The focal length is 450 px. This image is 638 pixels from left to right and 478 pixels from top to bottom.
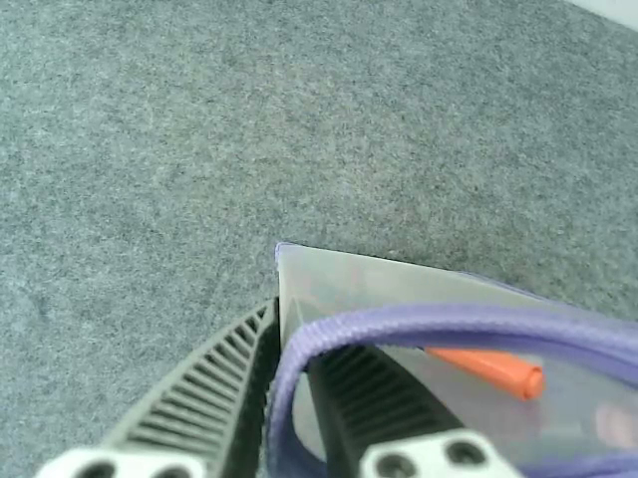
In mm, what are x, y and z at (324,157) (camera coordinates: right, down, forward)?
(5, -58, 319)

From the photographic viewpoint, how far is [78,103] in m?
0.306

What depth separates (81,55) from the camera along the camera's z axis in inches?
12.45

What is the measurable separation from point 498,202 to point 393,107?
0.344 ft

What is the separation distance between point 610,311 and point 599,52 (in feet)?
0.730

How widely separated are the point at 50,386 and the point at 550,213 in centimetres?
34.6

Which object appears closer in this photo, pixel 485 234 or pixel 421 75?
pixel 485 234

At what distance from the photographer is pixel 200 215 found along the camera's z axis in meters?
0.295

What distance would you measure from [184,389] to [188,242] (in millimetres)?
201

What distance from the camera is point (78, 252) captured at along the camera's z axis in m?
0.278

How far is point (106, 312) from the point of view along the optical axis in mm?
270

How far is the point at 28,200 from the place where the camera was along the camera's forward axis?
283mm

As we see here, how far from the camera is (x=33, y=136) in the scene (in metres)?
0.295

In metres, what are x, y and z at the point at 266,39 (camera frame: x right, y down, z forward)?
(-0.038, -0.151, 0.341)

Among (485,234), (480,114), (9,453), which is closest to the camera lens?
(9,453)

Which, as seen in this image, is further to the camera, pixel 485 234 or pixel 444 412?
pixel 485 234

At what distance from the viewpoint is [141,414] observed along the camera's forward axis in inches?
3.55

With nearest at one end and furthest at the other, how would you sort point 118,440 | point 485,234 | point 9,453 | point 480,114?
point 118,440 → point 9,453 → point 485,234 → point 480,114

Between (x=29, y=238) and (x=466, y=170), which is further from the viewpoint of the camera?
(x=466, y=170)

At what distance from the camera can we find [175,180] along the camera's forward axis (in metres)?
0.299

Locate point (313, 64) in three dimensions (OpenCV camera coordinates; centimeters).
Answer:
(-0.3, -13.2, 34.0)

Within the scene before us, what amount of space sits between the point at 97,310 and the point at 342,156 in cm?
18.8

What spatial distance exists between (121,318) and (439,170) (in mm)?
235
